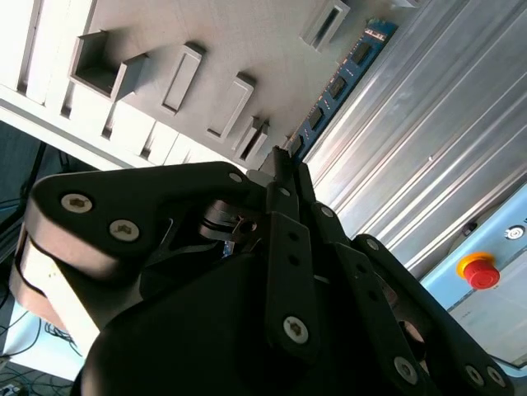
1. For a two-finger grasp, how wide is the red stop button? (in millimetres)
~34mm.
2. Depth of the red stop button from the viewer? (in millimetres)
~313mm.
